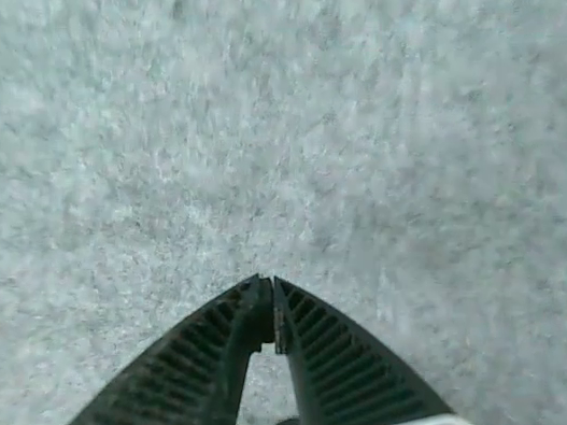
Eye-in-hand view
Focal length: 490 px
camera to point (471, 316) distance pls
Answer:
approximately 19 centimeters
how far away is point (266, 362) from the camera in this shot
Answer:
approximately 19 centimeters
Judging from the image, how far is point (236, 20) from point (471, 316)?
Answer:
approximately 15 centimeters
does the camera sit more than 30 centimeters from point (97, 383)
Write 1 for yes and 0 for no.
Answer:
0
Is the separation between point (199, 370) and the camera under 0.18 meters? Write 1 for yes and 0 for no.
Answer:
1
